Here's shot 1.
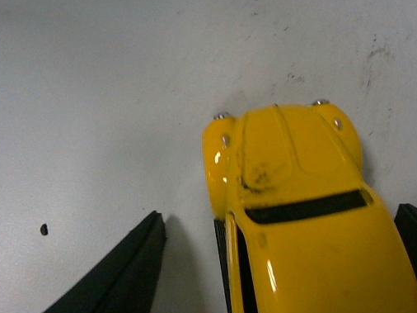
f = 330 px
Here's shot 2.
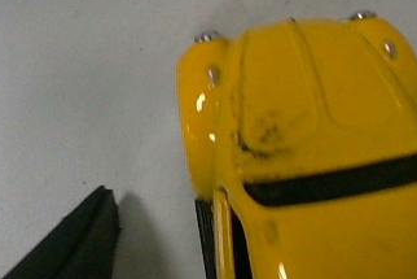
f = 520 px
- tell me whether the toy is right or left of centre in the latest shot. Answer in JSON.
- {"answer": "right"}
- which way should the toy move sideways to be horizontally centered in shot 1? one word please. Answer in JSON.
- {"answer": "left"}
